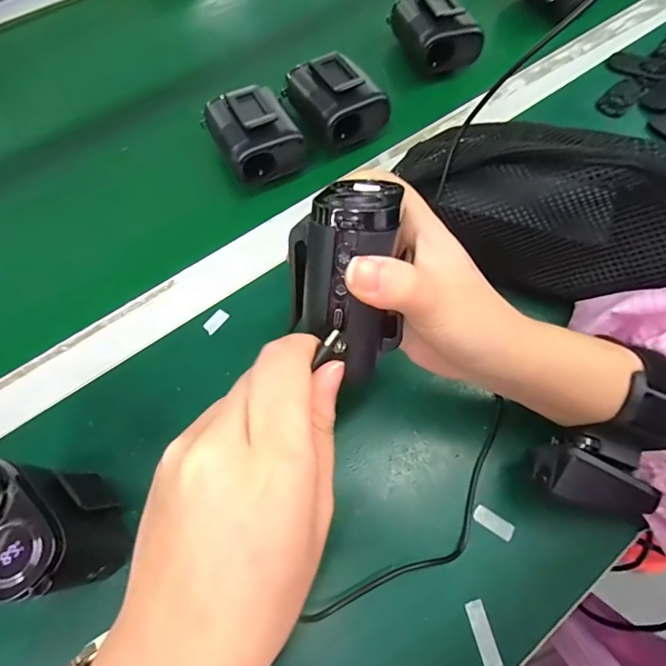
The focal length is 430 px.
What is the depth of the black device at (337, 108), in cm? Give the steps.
Endpoints: (310, 60), (366, 141)
Actual size: about 9.0 cm
Apparent size = sqrt((366 - 310)^2 + (141 - 60)^2) = 98 px
Distance from the camera = focal length * actual size / apparent size = 430 * 9.0 / 98 = 39.5 cm
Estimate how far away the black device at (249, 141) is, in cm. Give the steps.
Endpoints: (233, 90), (282, 178)
Actual size: about 8.6 cm
Apparent size = sqrt((282 - 233)^2 + (178 - 90)^2) = 101 px
Distance from the camera = focal length * actual size / apparent size = 430 * 8.6 / 101 = 36.6 cm
